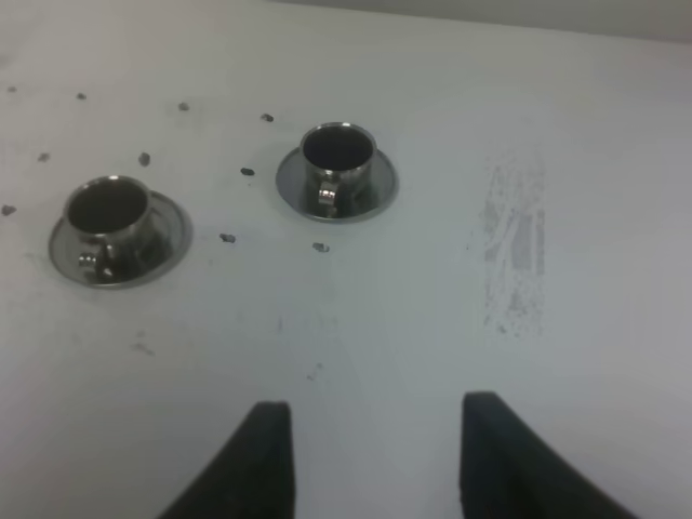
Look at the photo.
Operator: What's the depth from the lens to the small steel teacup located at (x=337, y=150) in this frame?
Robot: The camera is 0.499 metres from the small steel teacup located at (x=337, y=150).
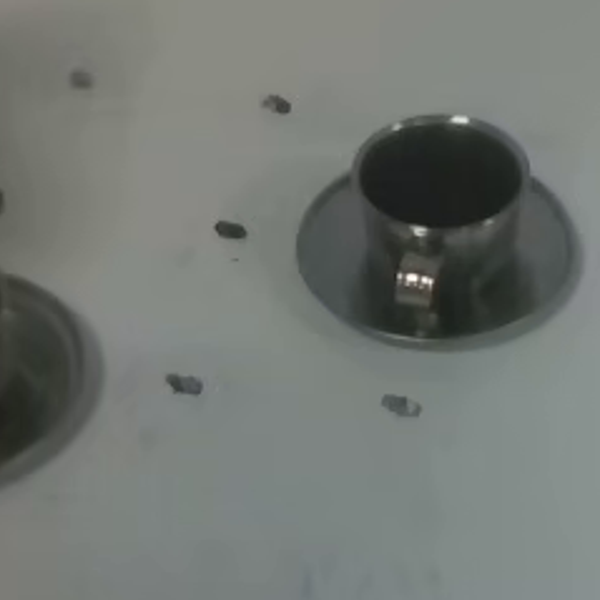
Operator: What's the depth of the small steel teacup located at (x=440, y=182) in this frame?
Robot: The camera is 0.499 metres from the small steel teacup located at (x=440, y=182).
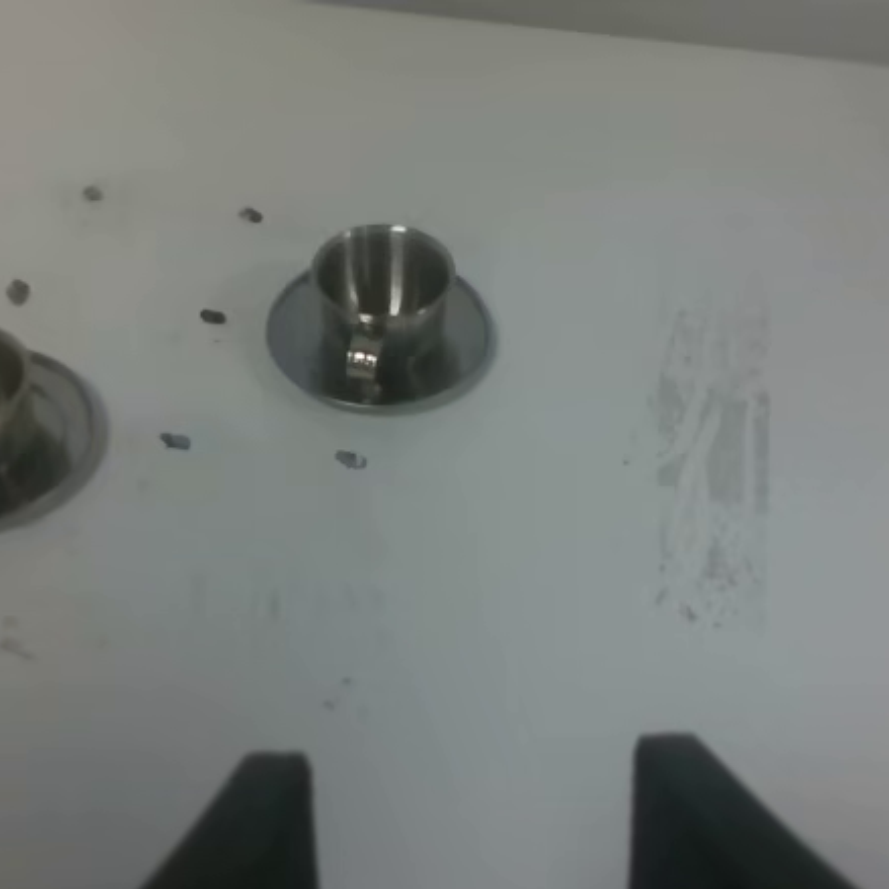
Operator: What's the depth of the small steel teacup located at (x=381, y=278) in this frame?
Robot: The camera is 0.510 metres from the small steel teacup located at (x=381, y=278).
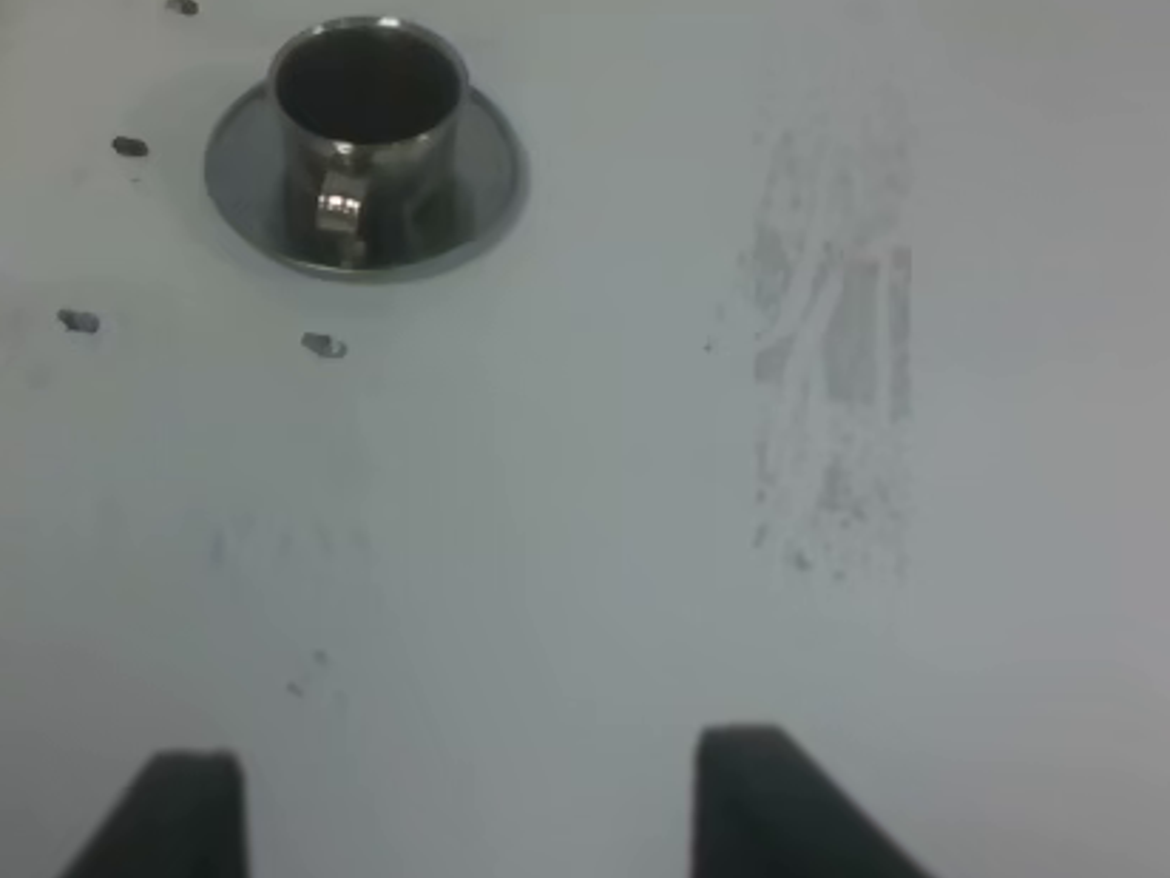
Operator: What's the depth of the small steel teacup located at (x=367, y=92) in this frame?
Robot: The camera is 0.500 metres from the small steel teacup located at (x=367, y=92).
